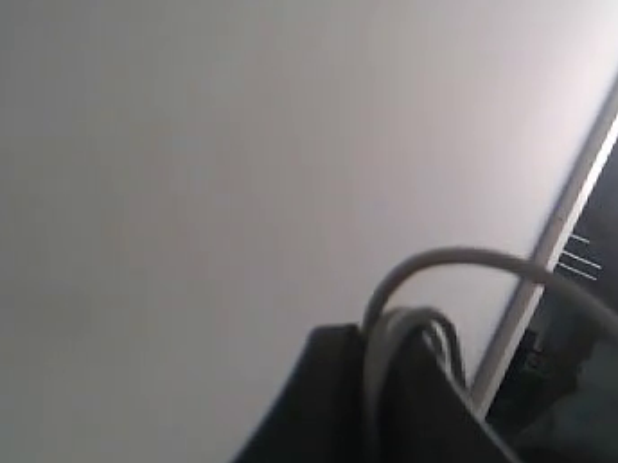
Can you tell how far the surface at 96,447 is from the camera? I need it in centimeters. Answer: approx. 79.5 cm
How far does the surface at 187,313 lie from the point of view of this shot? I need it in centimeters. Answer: approx. 81.8 cm
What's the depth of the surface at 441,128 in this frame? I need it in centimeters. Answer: approx. 105.1 cm
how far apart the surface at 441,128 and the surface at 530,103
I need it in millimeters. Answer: approx. 243 mm
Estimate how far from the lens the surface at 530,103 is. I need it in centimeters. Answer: approx. 122.9 cm
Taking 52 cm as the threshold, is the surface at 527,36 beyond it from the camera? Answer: yes
